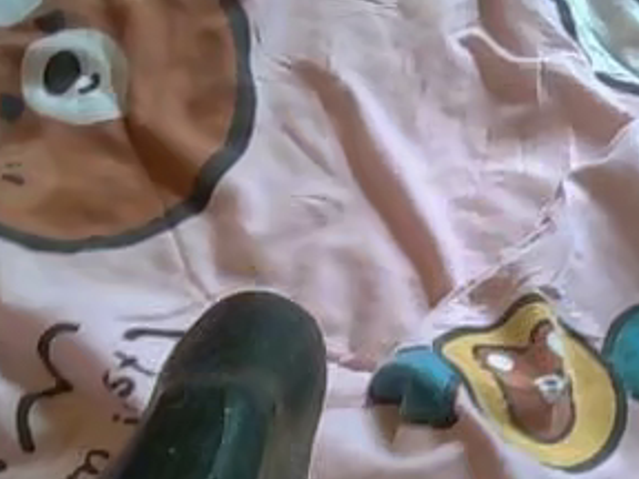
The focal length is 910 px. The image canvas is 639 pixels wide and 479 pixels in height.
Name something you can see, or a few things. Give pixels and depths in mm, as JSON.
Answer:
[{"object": "blanket", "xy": [455, 100], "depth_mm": 433}]

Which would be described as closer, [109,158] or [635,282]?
[635,282]

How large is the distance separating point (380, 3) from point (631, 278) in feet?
0.70

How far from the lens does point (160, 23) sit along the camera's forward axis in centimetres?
45.5

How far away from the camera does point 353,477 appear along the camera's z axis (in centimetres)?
25.5

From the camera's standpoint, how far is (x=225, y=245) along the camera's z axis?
0.39 metres

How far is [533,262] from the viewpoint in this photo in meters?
0.34

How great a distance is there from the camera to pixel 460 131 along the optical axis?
422 millimetres

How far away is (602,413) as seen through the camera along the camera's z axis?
303 mm

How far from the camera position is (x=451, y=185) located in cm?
39.7

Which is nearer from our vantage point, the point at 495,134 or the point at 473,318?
the point at 473,318

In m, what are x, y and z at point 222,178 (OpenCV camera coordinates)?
(-0.042, -0.027, 0.405)

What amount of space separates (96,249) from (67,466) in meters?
0.10

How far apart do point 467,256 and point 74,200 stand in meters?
0.17

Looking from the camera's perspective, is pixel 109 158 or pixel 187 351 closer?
pixel 187 351

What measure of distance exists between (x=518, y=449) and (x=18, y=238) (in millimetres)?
225

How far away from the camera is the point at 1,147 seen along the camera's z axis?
411 millimetres

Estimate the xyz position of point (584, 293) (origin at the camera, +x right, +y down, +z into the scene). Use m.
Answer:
(0.101, 0.021, 0.329)
